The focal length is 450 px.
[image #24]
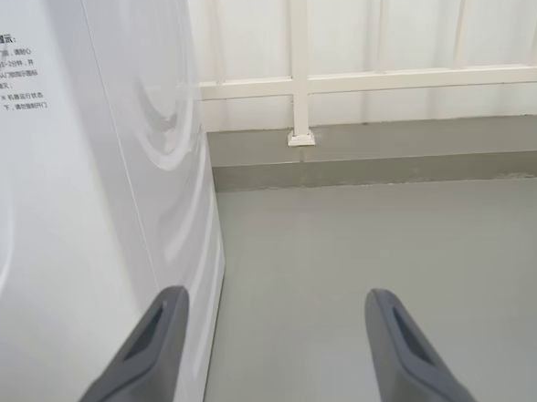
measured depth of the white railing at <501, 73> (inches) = 42.8
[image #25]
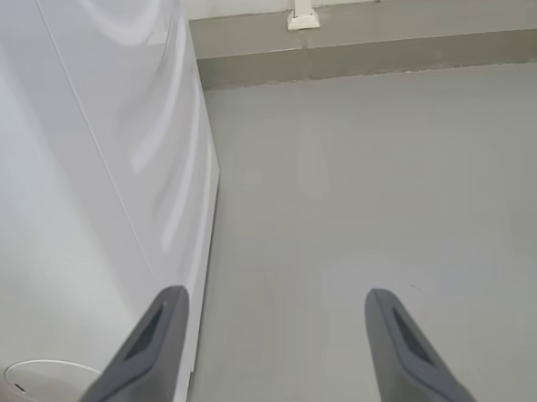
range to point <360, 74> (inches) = 38.0
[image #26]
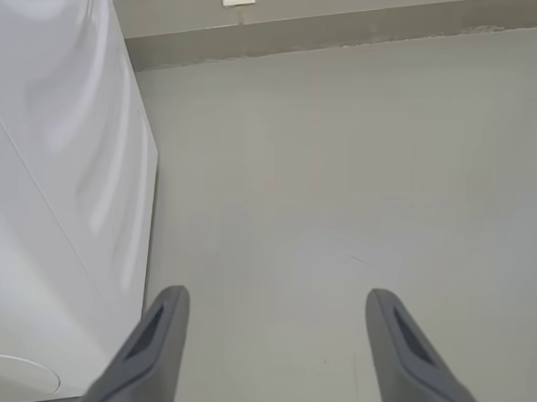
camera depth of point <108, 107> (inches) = 19.5
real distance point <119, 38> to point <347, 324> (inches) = 17.7
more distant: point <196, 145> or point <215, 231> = point <196, 145>
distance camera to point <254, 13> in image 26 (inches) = 37.4
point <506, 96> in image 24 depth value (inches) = 48.3
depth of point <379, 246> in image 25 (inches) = 23.6
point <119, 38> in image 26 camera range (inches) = 22.6
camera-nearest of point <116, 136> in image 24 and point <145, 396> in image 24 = point <145, 396> in image 24
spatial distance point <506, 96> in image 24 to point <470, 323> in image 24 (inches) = 31.4
